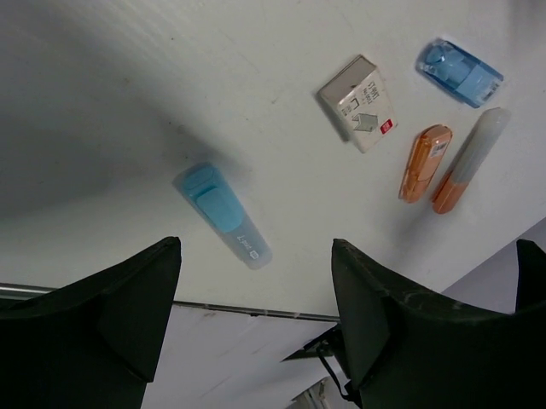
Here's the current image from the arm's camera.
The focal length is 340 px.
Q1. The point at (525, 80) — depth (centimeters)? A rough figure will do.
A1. Somewhere near 27cm.

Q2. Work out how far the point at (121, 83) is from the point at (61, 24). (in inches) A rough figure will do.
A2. About 1in apart.

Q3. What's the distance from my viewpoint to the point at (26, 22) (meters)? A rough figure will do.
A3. 0.11m or so.

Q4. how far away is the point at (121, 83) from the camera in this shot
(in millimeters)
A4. The point at (121, 83) sits about 138mm away.

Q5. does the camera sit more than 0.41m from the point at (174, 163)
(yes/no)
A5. No

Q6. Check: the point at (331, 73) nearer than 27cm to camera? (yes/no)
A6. Yes

